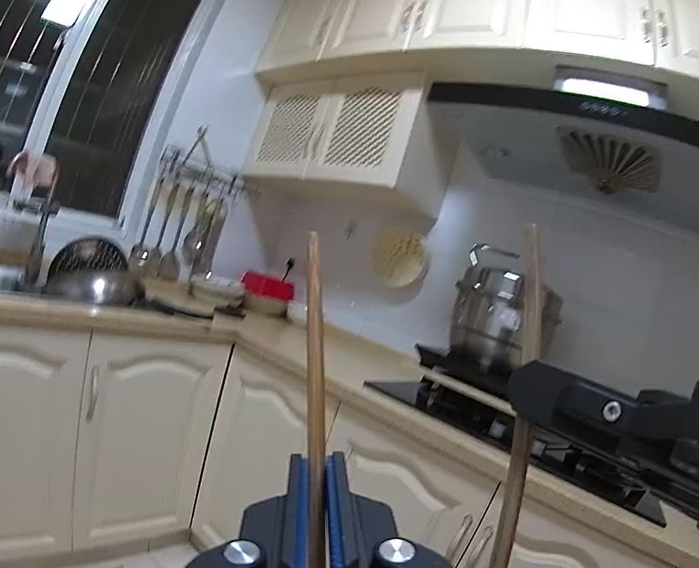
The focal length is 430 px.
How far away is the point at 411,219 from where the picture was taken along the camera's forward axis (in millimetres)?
1597

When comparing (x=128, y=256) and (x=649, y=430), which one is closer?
(x=649, y=430)

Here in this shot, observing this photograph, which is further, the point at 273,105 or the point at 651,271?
the point at 273,105

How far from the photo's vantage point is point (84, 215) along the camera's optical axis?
4.371 feet

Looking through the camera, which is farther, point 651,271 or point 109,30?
point 109,30

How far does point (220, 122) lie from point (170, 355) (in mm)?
1034

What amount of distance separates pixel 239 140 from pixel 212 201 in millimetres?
289

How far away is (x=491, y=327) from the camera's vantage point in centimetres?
99.1

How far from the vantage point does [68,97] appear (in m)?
1.194

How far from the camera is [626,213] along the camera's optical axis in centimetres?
116.1

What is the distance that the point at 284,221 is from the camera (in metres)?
1.996

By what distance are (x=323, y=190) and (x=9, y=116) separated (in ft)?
3.973

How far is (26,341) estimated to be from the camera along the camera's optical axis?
2.375ft

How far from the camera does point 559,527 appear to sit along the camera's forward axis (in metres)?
0.622

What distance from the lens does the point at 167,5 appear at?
4.472 feet

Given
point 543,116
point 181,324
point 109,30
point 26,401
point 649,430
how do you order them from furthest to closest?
point 109,30
point 181,324
point 543,116
point 26,401
point 649,430

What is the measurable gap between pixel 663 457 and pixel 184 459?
129.2cm

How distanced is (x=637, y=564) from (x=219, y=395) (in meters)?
1.153

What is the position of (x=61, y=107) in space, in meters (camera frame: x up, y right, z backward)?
(0.681, -0.982, -1.184)

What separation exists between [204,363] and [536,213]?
1.146 m

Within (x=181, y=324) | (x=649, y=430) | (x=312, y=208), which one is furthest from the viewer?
(x=312, y=208)

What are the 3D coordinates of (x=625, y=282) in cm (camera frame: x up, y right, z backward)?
(4.3, 85.2, -113.4)

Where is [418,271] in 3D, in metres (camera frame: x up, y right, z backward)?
(0.049, 0.245, -1.513)
